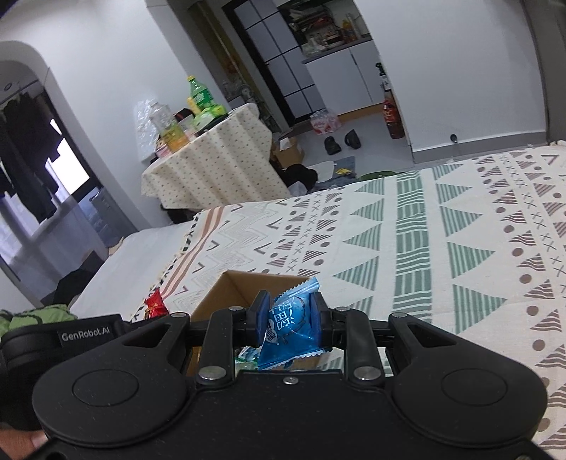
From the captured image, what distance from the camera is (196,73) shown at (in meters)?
1.53

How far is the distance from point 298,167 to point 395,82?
0.84m

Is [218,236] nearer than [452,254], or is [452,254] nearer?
[452,254]

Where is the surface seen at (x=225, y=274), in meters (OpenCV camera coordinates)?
(-0.096, 0.063, 0.380)

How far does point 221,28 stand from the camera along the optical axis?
255.4 centimetres

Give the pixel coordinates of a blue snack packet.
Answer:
(290, 329)

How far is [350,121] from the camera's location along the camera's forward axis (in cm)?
246.2

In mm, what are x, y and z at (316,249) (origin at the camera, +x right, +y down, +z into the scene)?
(48, 31, 488)

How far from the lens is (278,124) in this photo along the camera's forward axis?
327.6 centimetres

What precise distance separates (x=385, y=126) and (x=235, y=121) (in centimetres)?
155.7

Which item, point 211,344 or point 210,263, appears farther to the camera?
point 210,263

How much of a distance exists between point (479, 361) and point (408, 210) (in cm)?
44.0

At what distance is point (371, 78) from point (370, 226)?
2.31 meters

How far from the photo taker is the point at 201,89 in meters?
0.95

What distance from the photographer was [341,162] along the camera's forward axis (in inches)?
71.50

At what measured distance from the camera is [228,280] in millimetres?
382

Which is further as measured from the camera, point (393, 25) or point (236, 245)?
point (393, 25)

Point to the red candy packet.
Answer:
(156,304)

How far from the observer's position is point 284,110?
10.537 ft
